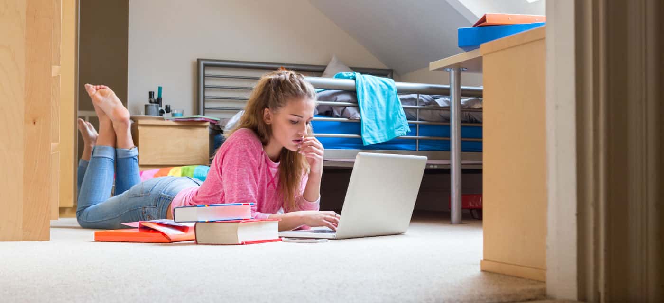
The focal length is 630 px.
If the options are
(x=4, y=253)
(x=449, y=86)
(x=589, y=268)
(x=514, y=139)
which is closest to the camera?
(x=589, y=268)

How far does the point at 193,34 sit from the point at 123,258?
344 cm

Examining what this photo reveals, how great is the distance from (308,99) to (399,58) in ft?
9.30

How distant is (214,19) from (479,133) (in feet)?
7.78

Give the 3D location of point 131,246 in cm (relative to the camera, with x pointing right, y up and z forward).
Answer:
(-47, -22, 148)

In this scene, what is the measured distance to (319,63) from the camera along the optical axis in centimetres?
475

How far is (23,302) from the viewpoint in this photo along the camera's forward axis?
753 millimetres

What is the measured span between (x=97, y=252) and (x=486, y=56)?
0.89m

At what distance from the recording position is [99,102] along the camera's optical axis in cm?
221

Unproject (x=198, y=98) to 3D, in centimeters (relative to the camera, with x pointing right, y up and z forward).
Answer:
(-93, 37, 437)

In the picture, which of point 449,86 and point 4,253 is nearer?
point 4,253

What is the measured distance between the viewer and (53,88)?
5.34 ft

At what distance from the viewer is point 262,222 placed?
1561 mm

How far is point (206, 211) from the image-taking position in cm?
148

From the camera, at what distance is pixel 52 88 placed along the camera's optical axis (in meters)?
1.62

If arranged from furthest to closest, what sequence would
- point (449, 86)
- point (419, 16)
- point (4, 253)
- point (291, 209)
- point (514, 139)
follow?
point (419, 16) → point (449, 86) → point (291, 209) → point (4, 253) → point (514, 139)

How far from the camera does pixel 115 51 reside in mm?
4336

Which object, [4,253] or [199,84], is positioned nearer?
[4,253]

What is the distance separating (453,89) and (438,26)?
1.36 m

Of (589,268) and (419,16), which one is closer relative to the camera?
(589,268)

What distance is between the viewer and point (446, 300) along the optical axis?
30.1 inches

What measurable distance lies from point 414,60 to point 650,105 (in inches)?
145

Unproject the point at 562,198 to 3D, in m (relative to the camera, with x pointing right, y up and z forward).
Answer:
(0.30, -0.06, 0.82)
